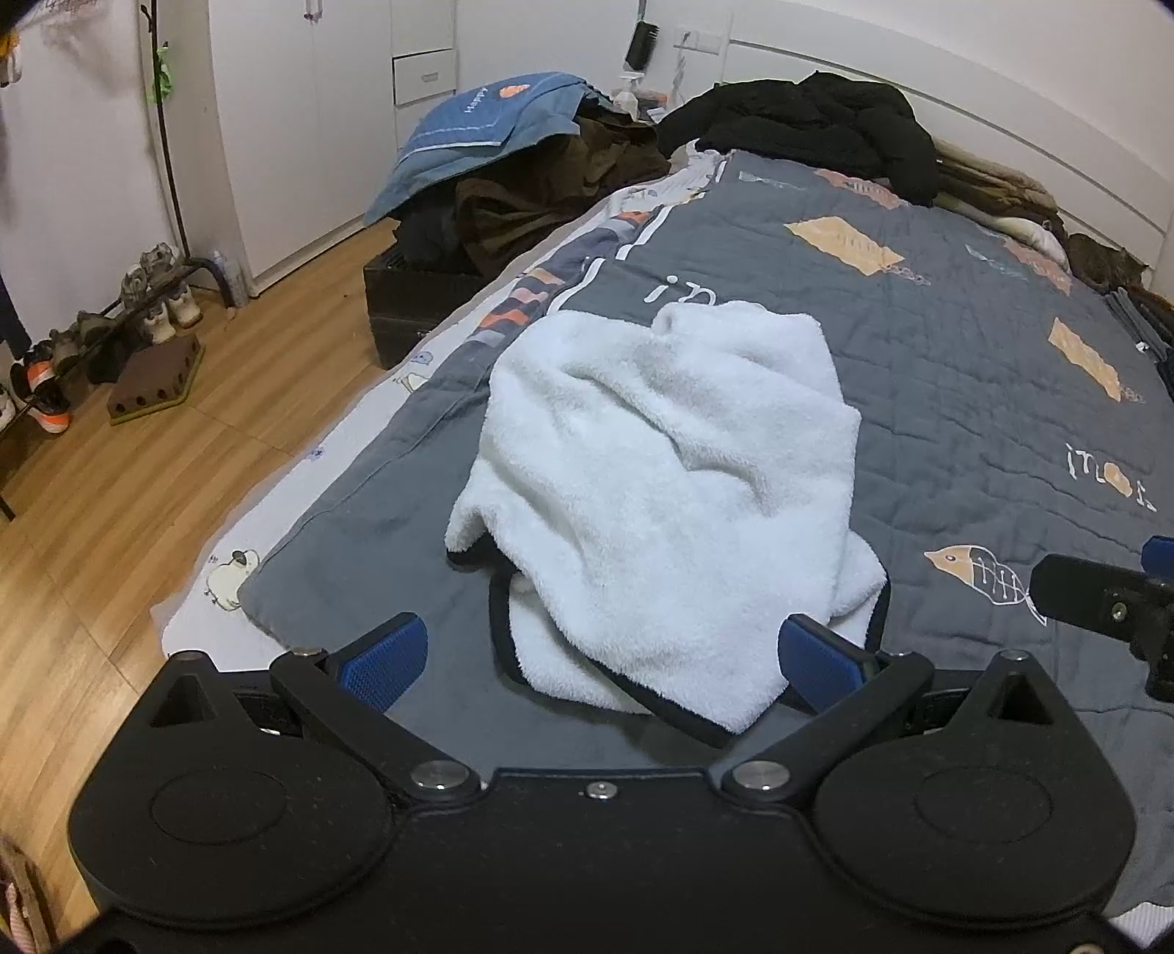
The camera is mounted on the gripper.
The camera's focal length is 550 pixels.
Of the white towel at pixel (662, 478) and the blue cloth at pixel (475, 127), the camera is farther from the blue cloth.
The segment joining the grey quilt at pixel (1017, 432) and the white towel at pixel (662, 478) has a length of 0.505 m.
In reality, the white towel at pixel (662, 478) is 0.252 m wide.
